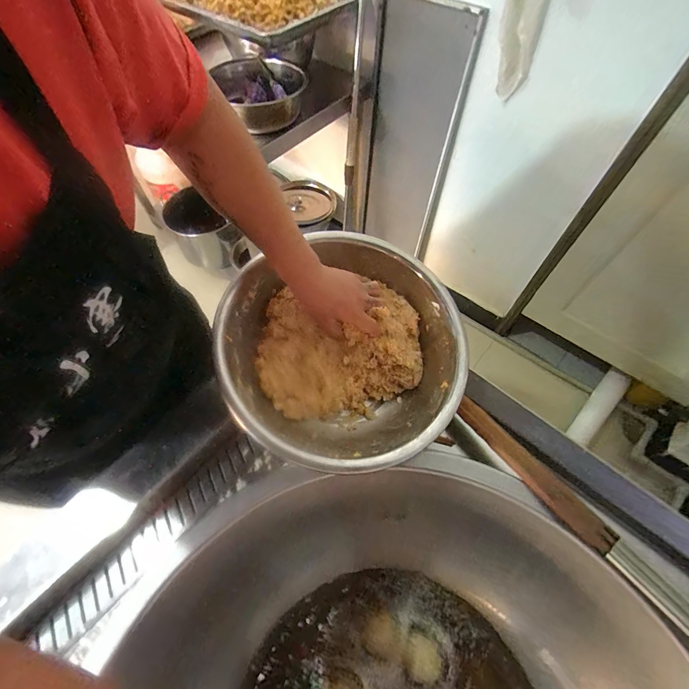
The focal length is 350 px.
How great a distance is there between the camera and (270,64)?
1.020m

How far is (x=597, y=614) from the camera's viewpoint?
1.556 feet

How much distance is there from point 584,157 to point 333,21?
894 mm

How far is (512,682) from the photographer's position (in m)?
0.528

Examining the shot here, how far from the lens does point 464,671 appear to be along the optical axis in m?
0.537

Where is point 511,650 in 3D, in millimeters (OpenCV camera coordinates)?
(252, 463, 543)

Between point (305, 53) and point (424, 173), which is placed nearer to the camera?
point (305, 53)

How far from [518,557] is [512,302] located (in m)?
1.043

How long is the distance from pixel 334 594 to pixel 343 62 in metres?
1.501

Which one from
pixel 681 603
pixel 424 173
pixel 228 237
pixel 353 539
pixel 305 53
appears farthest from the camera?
pixel 228 237

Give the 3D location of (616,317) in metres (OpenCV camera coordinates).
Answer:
(0.893, -0.088, 1.160)

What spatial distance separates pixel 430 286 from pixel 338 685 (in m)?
0.627

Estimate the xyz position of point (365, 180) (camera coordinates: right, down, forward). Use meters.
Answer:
(0.090, -0.694, 1.468)

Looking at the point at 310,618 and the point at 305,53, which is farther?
the point at 305,53

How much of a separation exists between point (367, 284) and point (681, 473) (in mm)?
1326

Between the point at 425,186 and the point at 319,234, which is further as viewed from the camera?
the point at 425,186

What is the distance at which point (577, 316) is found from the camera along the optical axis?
122.7 cm

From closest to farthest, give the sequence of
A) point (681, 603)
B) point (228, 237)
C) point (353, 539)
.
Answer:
point (681, 603)
point (353, 539)
point (228, 237)

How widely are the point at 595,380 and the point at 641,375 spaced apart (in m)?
0.145

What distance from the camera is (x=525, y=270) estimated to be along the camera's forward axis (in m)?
1.271

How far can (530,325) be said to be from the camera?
4.501 feet

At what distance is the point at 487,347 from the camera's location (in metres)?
1.539

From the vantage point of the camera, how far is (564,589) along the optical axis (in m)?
0.494
